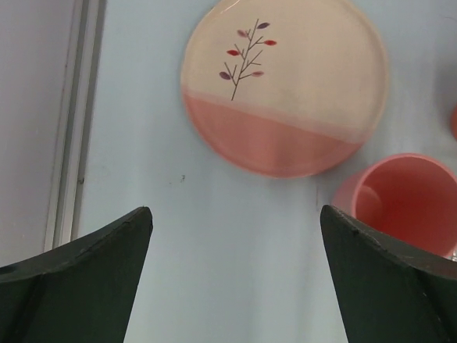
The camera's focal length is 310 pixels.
Q: With x growing to the right, is centre_x minus the pink cup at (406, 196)'s x greater than zero?
A. no B. yes
A: A. no
Q: Which border of the frame, left or right, lies nearest the pink cup?
A. left B. right
A: B. right
